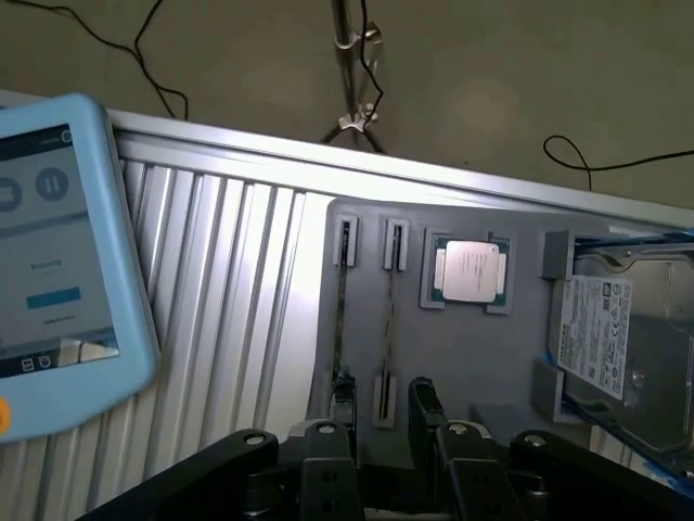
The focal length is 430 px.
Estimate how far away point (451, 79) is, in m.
1.175
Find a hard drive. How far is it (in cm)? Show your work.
Location: (622, 314)
Edges: (621, 245), (621, 440)
Size in the image = 440 - 245 = 195 px
Real size ≈ 10.0 cm
Depth = focal length · real size / size in the image = 430 · 10.0 / 195 = 22.1 cm
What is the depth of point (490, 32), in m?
1.175
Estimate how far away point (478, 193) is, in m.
0.324
